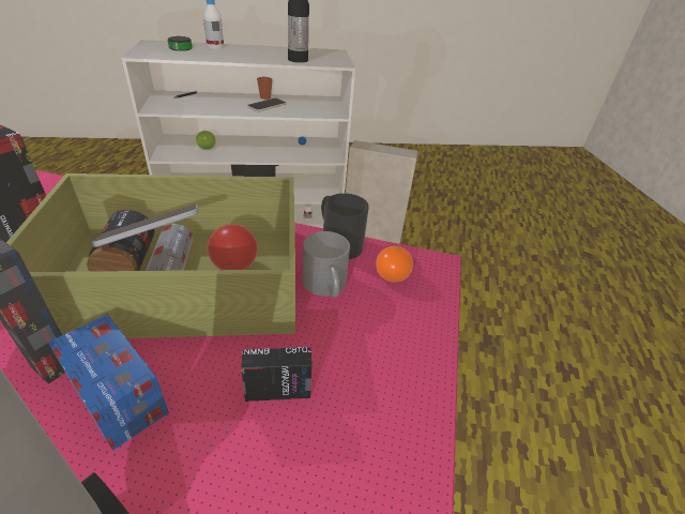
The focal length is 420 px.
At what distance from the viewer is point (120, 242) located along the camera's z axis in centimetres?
64.2

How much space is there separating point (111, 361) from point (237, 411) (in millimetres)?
157

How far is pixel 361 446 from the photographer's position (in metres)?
0.496

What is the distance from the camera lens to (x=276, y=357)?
50.2cm

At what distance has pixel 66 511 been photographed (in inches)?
8.80

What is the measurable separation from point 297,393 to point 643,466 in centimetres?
155.6

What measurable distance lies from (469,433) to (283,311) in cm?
120.8

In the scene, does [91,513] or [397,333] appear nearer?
[91,513]

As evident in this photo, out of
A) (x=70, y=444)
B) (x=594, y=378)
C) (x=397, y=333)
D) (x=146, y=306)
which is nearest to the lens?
(x=70, y=444)

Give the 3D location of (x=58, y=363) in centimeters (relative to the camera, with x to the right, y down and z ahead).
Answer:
(-36.0, 13.5, 52.8)

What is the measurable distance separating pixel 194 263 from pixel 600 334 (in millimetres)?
1932

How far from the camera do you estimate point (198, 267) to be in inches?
28.22

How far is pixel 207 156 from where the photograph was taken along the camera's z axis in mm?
1756

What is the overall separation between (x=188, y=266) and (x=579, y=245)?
8.036 feet

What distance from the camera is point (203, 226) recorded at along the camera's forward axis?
78.5cm

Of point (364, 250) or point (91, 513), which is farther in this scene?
point (364, 250)

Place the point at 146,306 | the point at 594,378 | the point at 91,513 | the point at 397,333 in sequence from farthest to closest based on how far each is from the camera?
the point at 594,378
the point at 397,333
the point at 146,306
the point at 91,513

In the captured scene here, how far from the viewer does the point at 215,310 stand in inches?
22.63

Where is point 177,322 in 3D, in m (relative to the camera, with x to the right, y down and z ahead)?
(-0.231, 0.092, 0.583)

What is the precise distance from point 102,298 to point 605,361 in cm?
197.7

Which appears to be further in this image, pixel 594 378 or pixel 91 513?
pixel 594 378

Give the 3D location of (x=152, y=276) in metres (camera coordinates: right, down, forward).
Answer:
(-0.240, 0.025, 0.527)

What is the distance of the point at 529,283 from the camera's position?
2.190 meters
